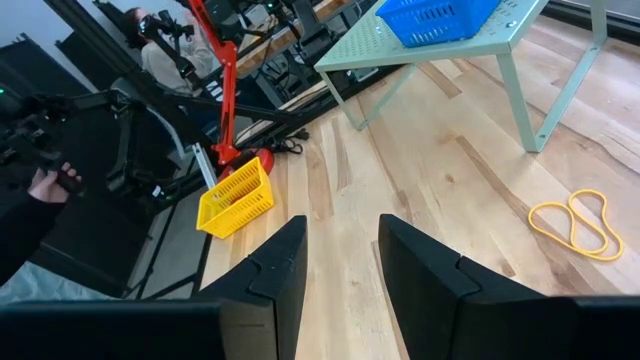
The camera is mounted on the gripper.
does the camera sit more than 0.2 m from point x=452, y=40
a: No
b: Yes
b: Yes

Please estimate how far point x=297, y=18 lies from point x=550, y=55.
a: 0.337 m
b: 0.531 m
b: 0.531 m

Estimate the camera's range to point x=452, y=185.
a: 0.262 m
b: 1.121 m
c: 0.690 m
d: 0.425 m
d: 0.425 m

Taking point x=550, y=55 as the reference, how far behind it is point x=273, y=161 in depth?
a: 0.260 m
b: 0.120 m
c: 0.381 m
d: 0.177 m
a: 0.260 m

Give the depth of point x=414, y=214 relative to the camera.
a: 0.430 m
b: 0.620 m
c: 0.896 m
a: 0.430 m

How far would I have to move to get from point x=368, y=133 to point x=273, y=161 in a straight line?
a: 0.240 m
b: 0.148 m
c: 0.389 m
a: 0.240 m

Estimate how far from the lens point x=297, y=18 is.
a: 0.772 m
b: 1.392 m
a: 0.772 m

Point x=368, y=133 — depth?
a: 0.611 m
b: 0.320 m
a: 0.611 m

